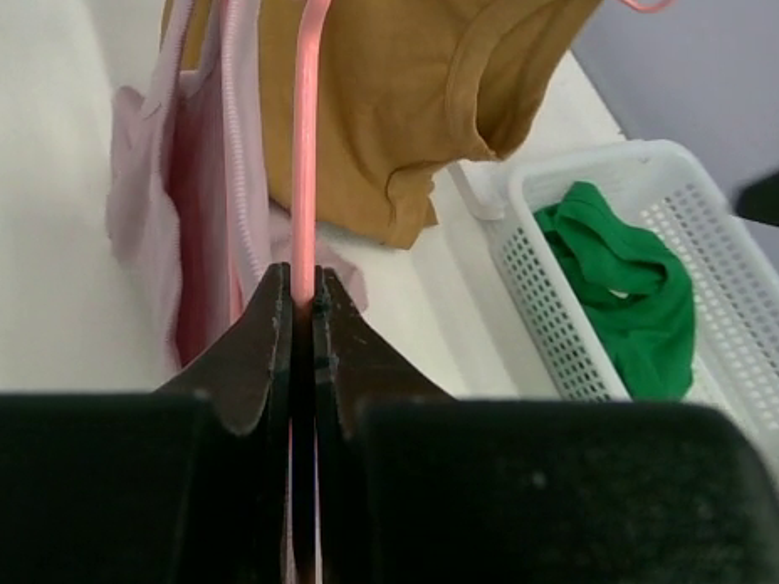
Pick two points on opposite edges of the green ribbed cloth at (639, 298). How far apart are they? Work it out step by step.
True size ~ 22.0 cm
Opposite edges: (576, 182), (689, 389)
Size in the image = sqrt((689 - 576)**2 + (389 - 182)**2) = 236 px
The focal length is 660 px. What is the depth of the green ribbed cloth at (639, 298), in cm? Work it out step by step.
Depth = focal length * true size / size in the image = 660 * 22.0 / 236 = 61.5 cm
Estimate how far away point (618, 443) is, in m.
0.033
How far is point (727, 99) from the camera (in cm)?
80.1
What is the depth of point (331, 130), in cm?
58.3
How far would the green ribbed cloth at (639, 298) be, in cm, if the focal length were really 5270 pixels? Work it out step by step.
Depth = focal length * true size / size in the image = 5270 * 22.0 / 236 = 491.3 cm
